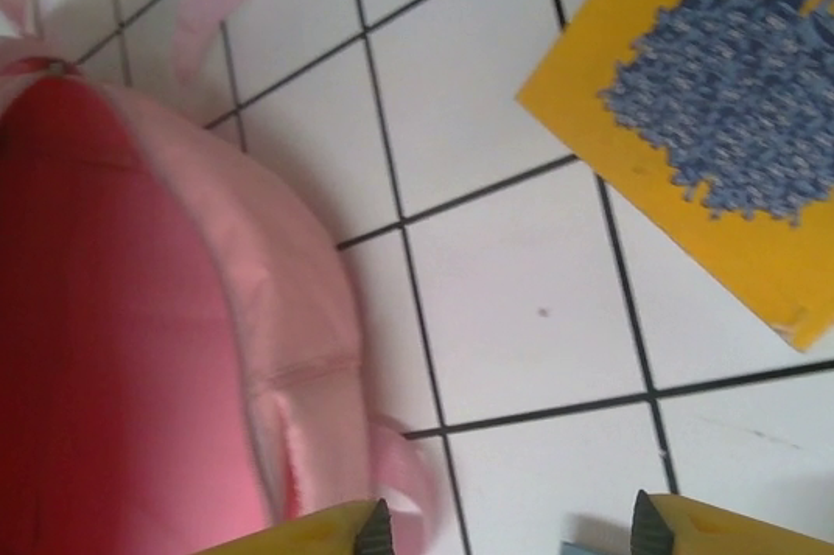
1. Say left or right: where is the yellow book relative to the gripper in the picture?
right
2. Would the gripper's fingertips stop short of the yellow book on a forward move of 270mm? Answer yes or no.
No
